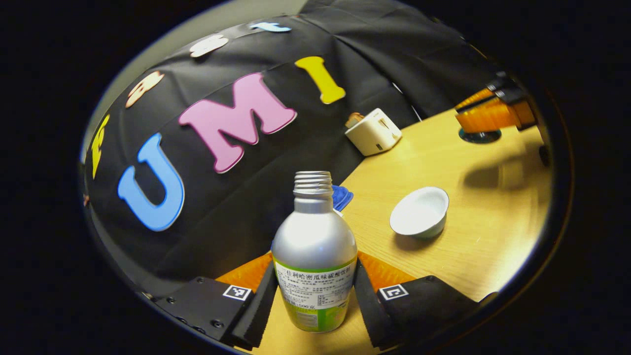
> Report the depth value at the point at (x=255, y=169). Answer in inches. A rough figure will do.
Close to 19 inches.
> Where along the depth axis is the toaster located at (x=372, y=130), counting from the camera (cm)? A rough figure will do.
The toaster located at (x=372, y=130) sits about 52 centimeters away.
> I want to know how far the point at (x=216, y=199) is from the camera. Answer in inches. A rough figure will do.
17 inches, roughly.
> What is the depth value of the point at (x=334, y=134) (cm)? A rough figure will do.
58 centimeters.
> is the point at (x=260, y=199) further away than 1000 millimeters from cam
no
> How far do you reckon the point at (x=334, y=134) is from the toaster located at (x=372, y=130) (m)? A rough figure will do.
roughly 0.15 meters
